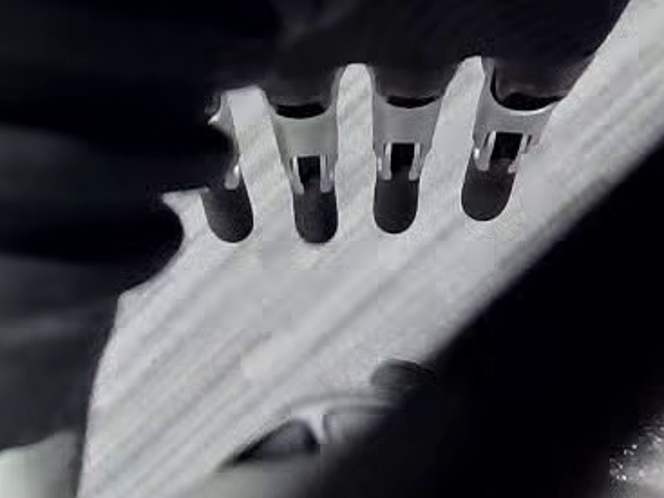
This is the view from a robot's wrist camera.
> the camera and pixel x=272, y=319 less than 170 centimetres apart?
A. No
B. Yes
B
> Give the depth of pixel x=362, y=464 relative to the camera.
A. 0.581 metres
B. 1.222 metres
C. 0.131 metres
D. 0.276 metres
D
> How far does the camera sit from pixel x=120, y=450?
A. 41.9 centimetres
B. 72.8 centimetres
B
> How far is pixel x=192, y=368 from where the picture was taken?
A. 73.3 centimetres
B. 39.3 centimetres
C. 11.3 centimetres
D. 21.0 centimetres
A
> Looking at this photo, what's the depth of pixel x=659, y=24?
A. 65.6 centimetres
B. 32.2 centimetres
A
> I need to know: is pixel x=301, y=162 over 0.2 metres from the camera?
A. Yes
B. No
B
